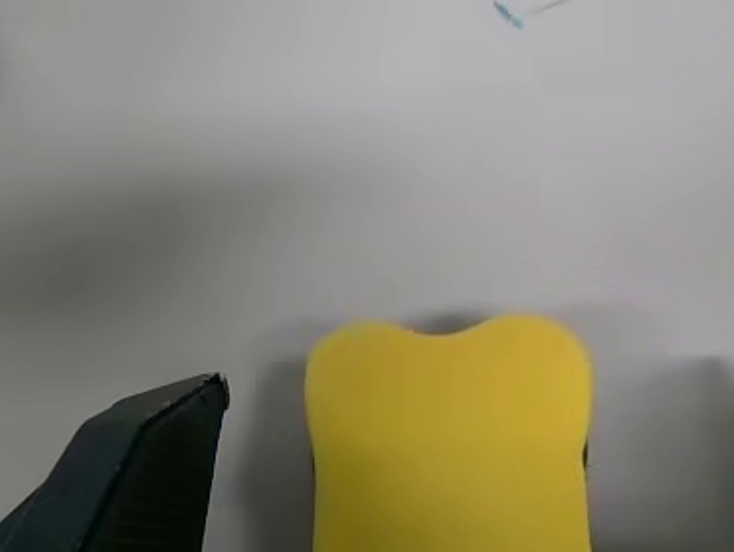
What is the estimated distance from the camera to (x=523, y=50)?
0.128 meters

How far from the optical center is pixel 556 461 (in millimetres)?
88

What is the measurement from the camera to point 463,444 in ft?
0.294

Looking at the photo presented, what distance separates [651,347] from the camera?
107 millimetres

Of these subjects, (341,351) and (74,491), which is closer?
(74,491)

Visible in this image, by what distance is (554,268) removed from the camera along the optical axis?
113 millimetres

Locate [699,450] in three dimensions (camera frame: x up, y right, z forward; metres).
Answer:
(-0.024, 0.045, 0.102)

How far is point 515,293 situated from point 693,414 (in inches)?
1.16

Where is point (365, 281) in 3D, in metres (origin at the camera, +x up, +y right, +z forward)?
(-0.001, 0.000, 0.115)

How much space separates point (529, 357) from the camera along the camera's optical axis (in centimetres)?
9.4

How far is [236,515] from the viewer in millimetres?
104

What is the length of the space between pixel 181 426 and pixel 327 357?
2.1 cm

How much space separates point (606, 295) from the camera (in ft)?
0.361

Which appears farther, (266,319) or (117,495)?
(266,319)

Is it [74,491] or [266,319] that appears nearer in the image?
[74,491]

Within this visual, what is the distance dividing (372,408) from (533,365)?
20 millimetres

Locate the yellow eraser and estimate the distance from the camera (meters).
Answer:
[456, 547], 0.084 meters
